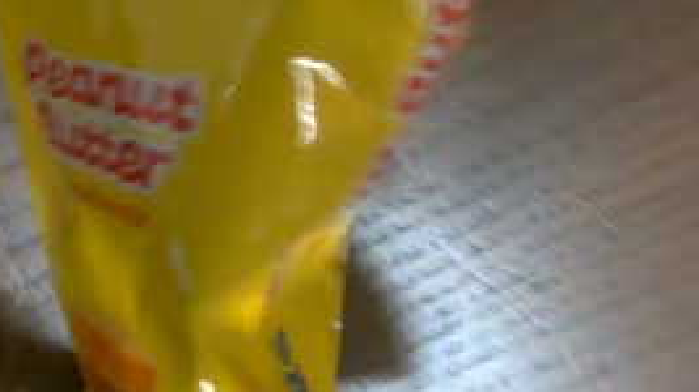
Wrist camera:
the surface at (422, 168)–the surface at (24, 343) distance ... 6.5 cm.
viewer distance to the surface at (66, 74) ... 7.4 cm.
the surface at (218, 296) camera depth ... 7.8 cm.
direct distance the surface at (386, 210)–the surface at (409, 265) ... 1.0 cm.
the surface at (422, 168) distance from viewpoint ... 11.4 cm.
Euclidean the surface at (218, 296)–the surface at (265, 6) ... 2.7 cm.
